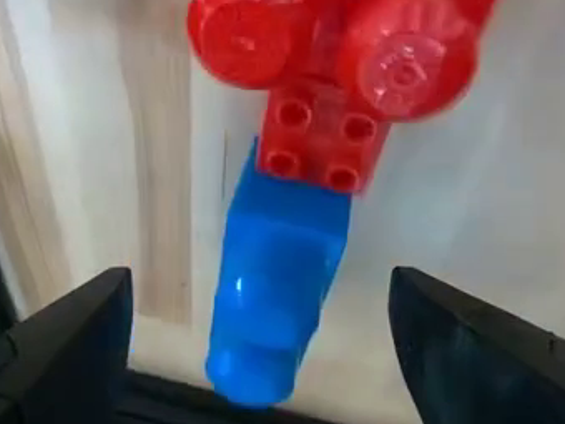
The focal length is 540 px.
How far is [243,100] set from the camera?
0.524 ft

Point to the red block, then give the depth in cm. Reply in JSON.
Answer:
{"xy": [343, 39], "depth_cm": 11.1}

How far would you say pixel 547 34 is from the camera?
134 mm

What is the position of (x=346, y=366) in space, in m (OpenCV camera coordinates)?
(0.027, 0.067, 0.241)

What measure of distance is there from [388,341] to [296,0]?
6.10 inches

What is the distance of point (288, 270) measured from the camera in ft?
0.44

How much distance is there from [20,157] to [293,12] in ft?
0.44

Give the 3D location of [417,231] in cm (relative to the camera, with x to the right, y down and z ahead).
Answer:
(4.4, 0.6, 18.3)

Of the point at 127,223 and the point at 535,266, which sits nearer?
the point at 535,266

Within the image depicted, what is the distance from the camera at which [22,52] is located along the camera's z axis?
0.16 m

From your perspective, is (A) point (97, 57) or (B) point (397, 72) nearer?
(B) point (397, 72)

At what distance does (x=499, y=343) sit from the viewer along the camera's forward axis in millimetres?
77

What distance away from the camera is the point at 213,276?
21.7 centimetres

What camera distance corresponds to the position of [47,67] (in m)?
0.16

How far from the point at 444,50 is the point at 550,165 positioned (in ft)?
0.24

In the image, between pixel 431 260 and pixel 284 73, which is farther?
pixel 431 260

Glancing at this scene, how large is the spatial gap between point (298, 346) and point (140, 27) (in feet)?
0.32

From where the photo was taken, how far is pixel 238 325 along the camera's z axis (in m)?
0.14
